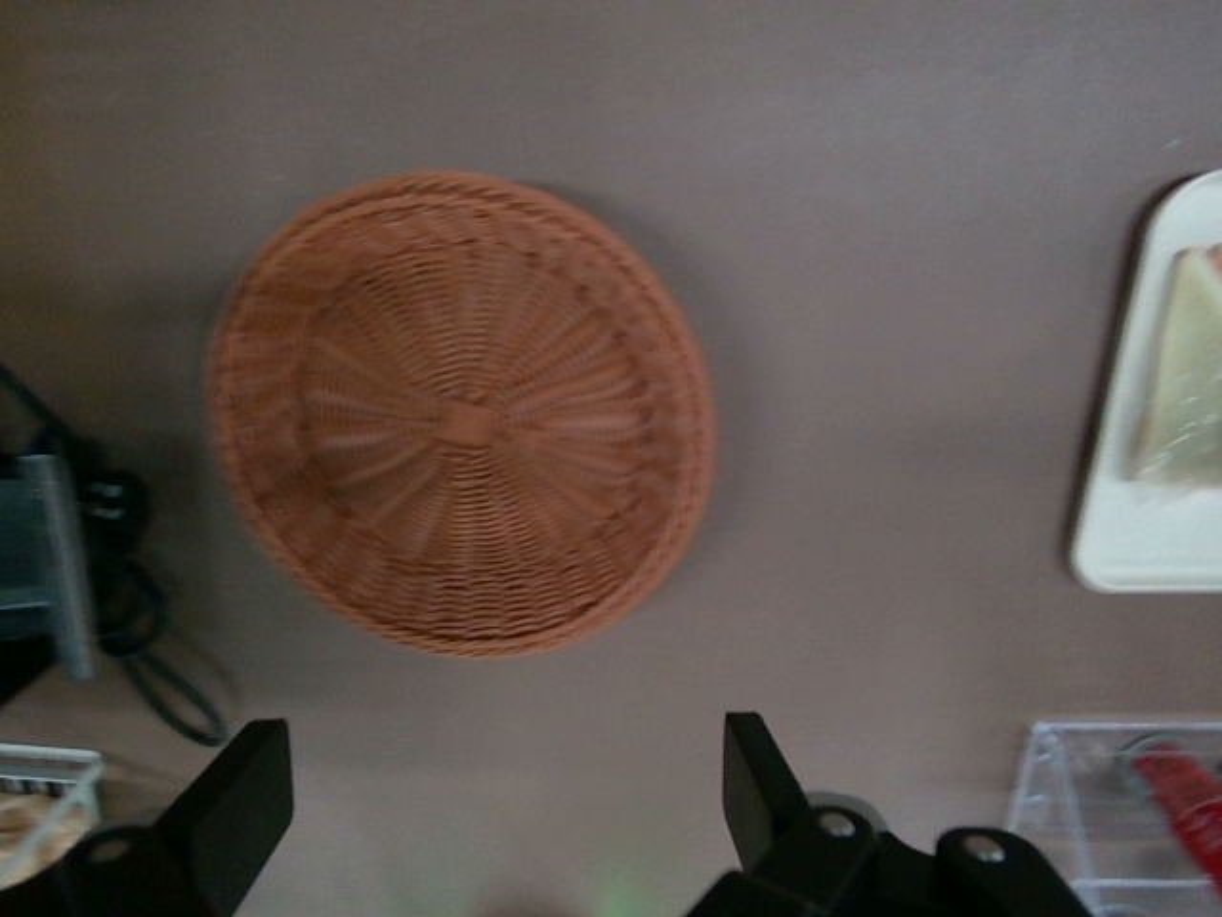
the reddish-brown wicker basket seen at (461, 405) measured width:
291 millimetres
